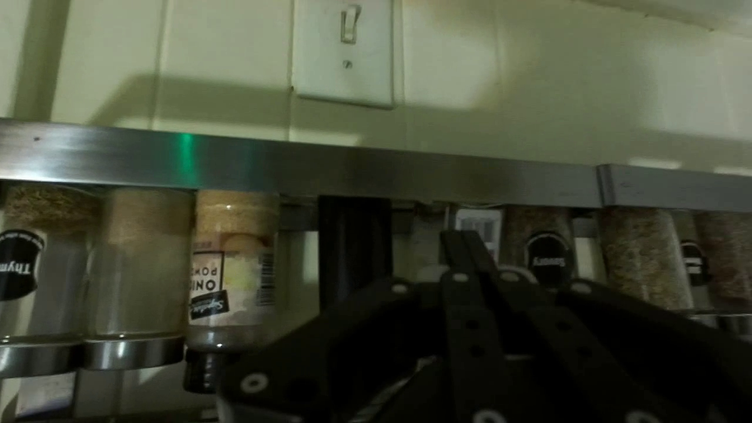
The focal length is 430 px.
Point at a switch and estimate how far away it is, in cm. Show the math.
Position in the image: (343, 27)
Endpoints: (293, 54), (392, 54)
Apparent size = 392 − 293 = 99 px
Real size ≈ 7.3 cm
Depth = focal length × real size ÷ apparent size = 430 × 7.3 ÷ 99 = 31.7 cm
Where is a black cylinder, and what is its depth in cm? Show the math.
Position in the image: (353, 216)
Endpoints: (319, 253), (392, 252)
Apparent size = √((392 − 319)² + (253 − 252)²) = 73 px
Real size ≈ 3.4 cm
Depth = focal length × real size ÷ apparent size = 430 × 3.4 ÷ 73 = 20.0 cm
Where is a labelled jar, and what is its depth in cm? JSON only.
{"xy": [641, 247], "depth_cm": 25.2}
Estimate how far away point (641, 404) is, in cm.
7.2
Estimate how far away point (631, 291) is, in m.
0.250
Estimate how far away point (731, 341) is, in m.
0.099
